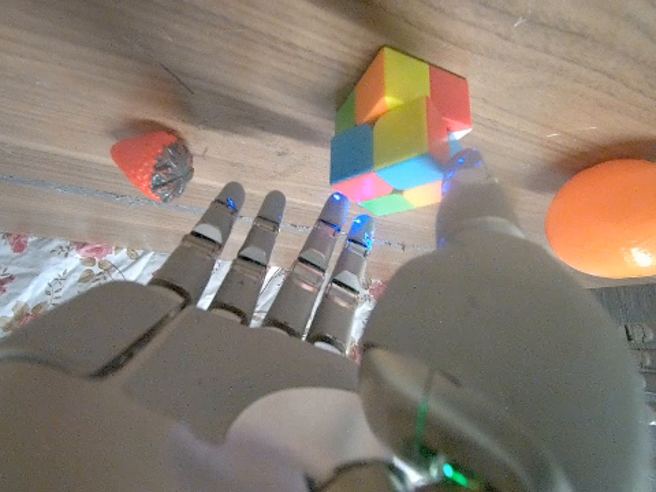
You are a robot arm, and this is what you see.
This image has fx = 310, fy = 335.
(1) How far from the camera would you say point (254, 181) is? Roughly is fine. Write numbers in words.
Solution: Two hundred fifty-nine millimetres.
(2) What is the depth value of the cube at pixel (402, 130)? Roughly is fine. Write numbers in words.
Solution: One hundred twenty-nine millimetres.
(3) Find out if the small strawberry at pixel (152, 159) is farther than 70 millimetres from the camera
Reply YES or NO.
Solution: YES.
